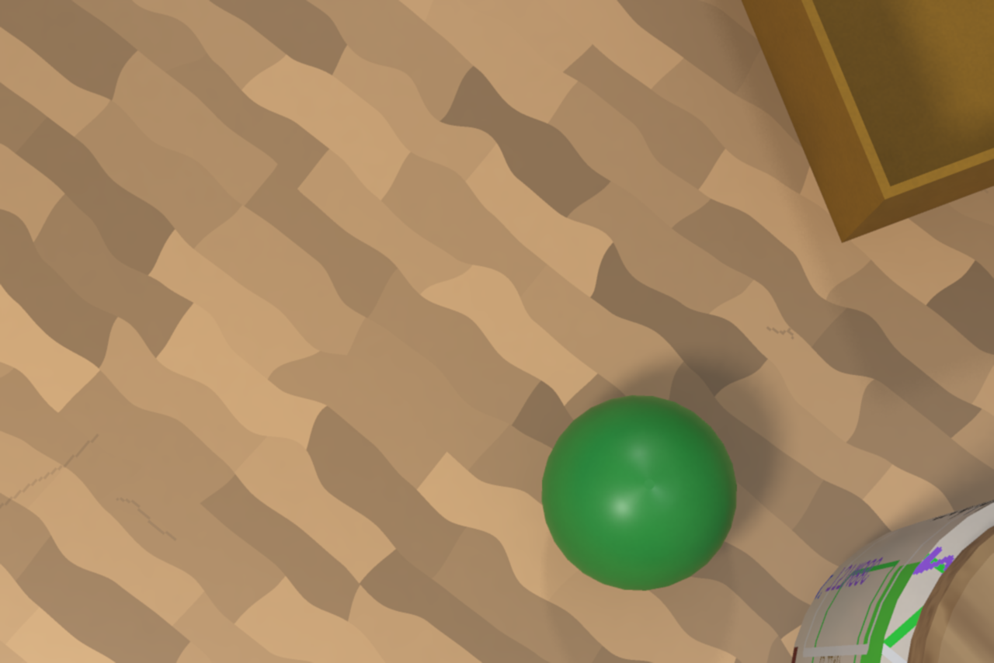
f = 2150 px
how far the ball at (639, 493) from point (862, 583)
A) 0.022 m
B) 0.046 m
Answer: B
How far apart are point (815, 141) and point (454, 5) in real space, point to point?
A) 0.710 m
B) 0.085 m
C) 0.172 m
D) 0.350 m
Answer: B
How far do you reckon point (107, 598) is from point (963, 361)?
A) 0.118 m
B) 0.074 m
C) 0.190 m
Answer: C
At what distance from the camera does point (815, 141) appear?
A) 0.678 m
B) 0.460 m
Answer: B
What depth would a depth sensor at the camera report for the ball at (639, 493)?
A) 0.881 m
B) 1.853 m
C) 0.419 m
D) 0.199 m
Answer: C
